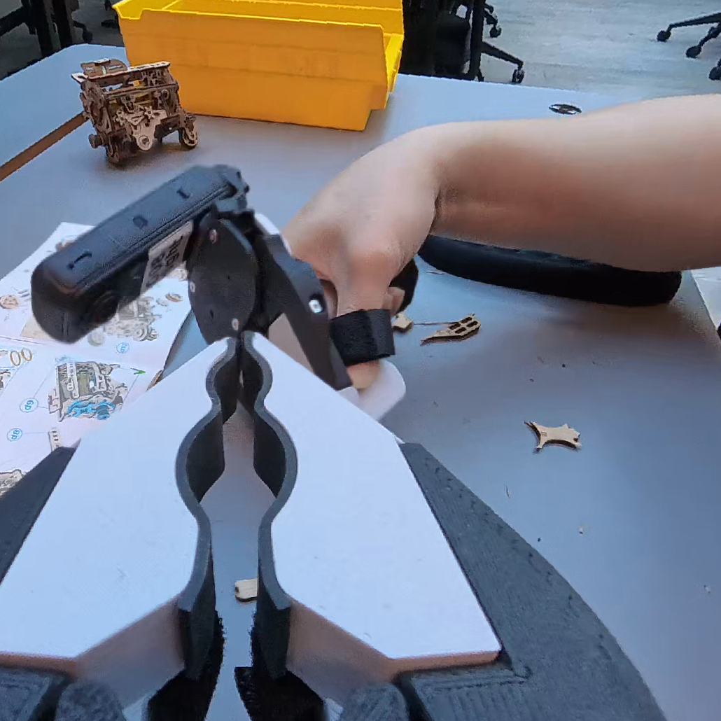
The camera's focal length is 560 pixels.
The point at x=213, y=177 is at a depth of 26.9cm.
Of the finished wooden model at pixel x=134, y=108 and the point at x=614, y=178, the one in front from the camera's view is the point at x=614, y=178.
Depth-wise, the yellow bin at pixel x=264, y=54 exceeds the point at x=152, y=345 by 25.3cm.
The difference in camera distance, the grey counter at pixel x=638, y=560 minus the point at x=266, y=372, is 16.6cm.
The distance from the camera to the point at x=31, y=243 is 40.3cm.
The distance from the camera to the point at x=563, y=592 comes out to 7.7cm.
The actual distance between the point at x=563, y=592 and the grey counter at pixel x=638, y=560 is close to 23.4cm.
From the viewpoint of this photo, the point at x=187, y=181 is 26.0cm away.
